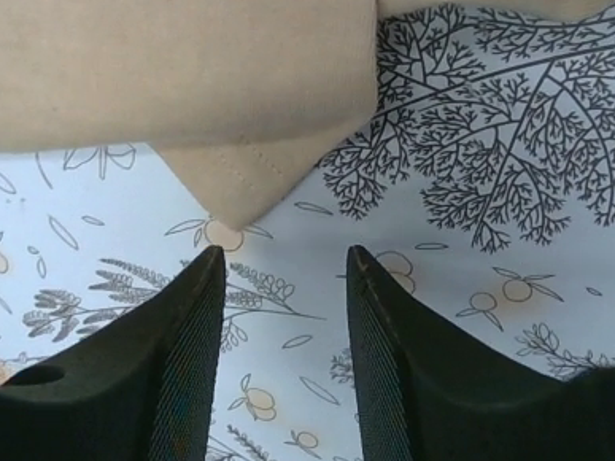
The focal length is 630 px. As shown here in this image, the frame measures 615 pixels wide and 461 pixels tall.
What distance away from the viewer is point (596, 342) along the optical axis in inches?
6.09

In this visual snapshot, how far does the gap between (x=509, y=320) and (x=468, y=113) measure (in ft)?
0.182

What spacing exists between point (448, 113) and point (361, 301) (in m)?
0.048

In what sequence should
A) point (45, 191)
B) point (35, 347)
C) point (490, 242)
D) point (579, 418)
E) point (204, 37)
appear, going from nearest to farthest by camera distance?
point (579, 418), point (204, 37), point (490, 242), point (45, 191), point (35, 347)

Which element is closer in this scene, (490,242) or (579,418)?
(579,418)

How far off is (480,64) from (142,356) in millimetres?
90

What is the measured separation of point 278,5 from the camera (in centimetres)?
11.0

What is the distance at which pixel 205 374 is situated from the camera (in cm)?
11.5

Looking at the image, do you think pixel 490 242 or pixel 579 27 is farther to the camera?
pixel 490 242

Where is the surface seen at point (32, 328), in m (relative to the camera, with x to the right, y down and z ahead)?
(-0.097, 0.034, 0.219)

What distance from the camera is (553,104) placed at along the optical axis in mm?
129

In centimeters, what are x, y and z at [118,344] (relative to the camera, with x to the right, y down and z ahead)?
(-2.7, 1.6, 8.9)

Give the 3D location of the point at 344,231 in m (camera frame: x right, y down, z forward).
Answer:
(0.009, 0.000, 0.160)

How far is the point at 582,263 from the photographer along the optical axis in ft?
0.476

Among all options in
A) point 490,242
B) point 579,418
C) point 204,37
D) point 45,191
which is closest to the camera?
point 579,418

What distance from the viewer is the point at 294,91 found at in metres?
0.119

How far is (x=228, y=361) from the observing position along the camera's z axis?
197 mm

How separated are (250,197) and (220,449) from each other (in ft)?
0.338

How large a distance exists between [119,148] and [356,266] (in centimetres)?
7.7

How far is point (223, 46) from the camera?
4.66 inches

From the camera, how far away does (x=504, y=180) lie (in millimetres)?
140

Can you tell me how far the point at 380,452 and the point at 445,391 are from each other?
3.0 cm

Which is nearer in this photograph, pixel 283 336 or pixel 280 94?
pixel 280 94
